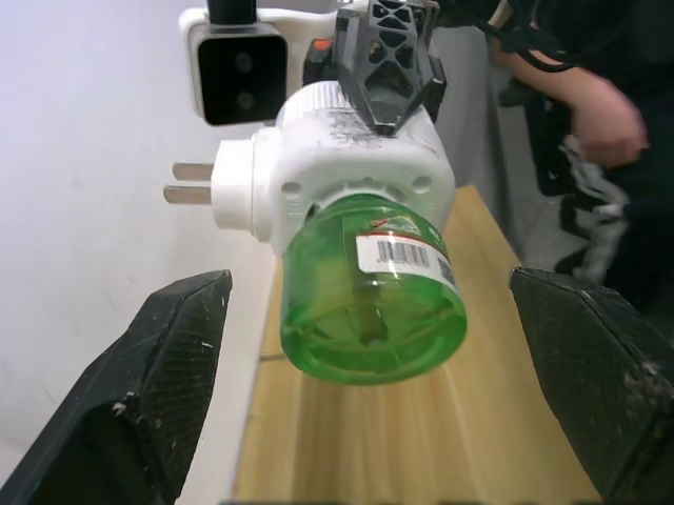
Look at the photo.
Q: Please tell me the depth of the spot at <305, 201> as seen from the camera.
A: 4.5 in.
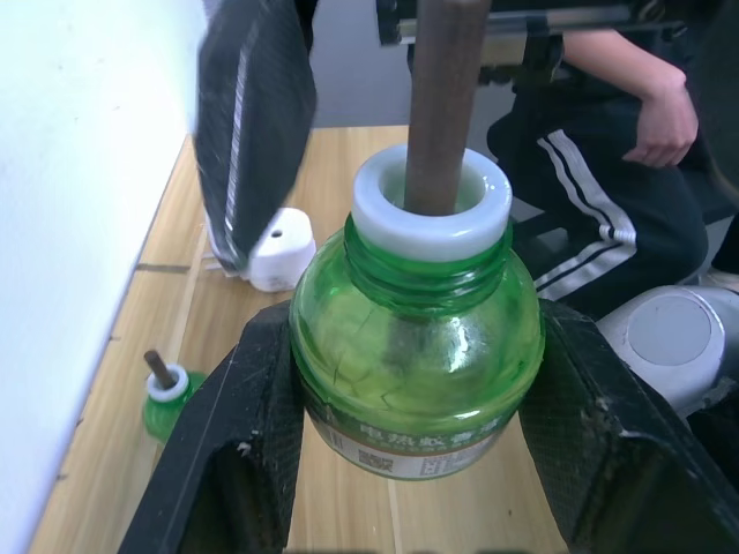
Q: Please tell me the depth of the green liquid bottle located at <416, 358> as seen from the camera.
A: 2.5 in.
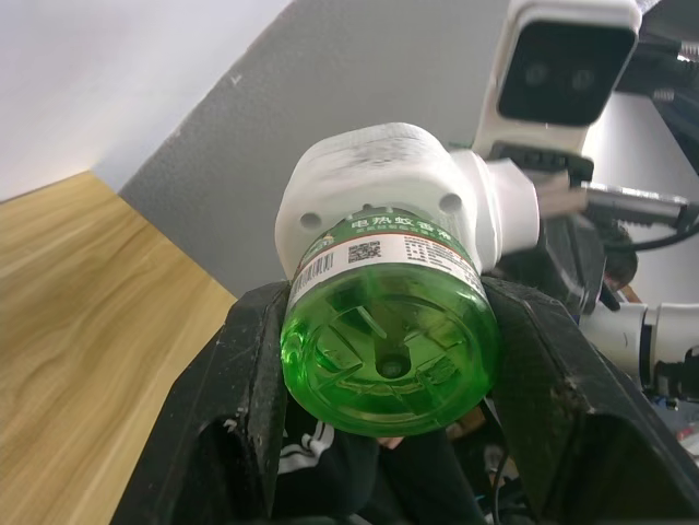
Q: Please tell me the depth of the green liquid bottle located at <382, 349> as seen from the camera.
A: 3.2 in.
